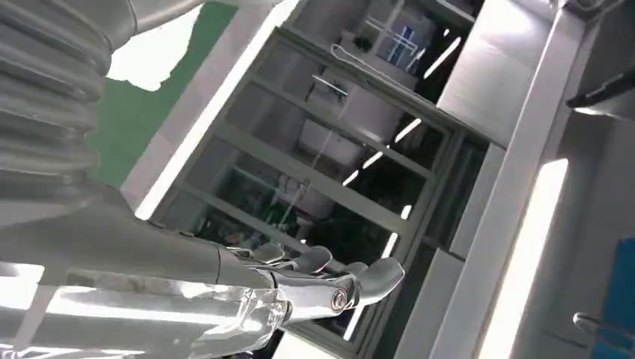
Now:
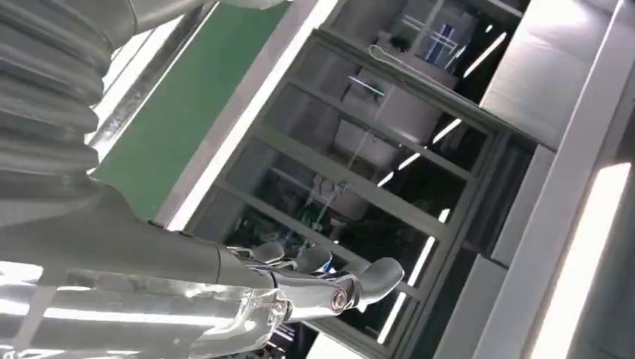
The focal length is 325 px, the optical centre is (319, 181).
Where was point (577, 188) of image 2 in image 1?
[525, 183]
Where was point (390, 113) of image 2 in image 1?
[353, 112]
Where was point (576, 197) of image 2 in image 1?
[524, 192]
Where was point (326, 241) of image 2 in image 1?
[292, 241]
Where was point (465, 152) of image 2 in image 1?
[425, 150]
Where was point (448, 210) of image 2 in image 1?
[409, 207]
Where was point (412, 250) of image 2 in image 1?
[376, 247]
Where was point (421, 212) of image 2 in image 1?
[384, 210]
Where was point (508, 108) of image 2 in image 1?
[462, 108]
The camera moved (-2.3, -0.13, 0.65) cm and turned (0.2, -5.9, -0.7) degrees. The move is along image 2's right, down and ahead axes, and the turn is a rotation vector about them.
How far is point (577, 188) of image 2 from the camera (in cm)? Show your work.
In image 1: (525, 183)
Lens distortion: small
Corrected for the turn = (525, 183) rotated by (-0.2, 5.9, 0.7) degrees = (575, 187)
Parallax in x = 575 - 577 = -2 px, too small to triangulate
Depth ≈ 320.9 cm
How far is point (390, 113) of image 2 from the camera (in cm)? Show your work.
In image 1: (353, 112)
Lens distortion: small
Corrected for the turn = (353, 112) rotated by (-0.2, 5.9, 0.7) degrees = (388, 113)
Parallax in x = 388 - 390 = -2 px, too small to triangulate
Depth ≈ 371.0 cm
